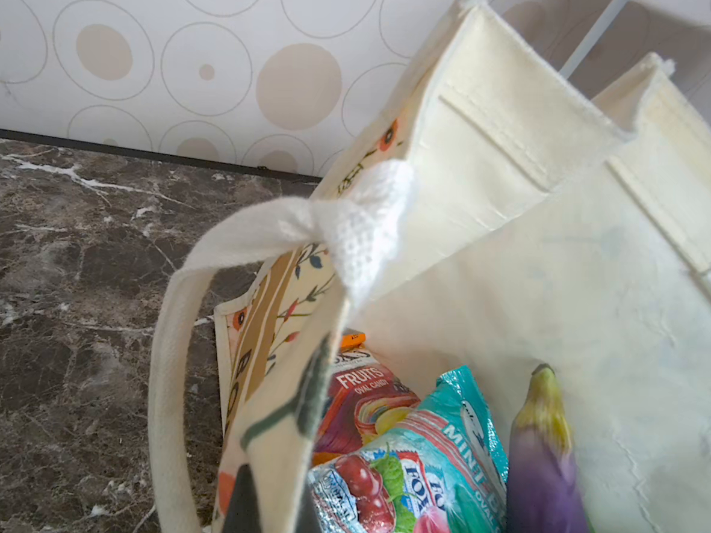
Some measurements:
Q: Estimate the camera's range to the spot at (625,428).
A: 241 mm
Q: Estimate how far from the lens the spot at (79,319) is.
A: 319 mm
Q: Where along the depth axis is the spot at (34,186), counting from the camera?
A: 369 mm
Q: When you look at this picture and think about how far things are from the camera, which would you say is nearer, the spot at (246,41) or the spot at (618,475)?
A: the spot at (618,475)
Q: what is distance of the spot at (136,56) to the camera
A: 402 mm
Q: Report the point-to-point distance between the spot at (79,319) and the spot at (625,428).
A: 388 mm
